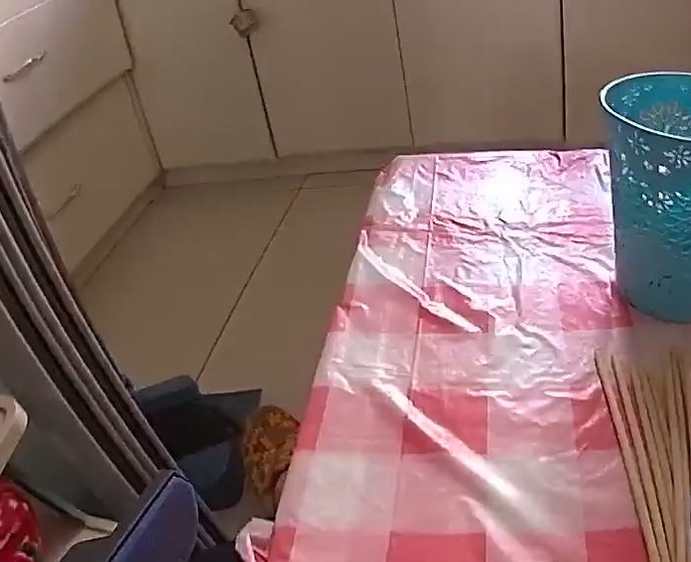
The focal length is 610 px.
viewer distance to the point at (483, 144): 56.9 in
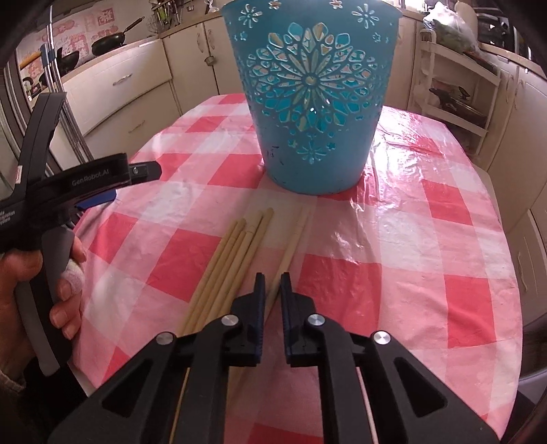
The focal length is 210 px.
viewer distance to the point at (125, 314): 4.7 in
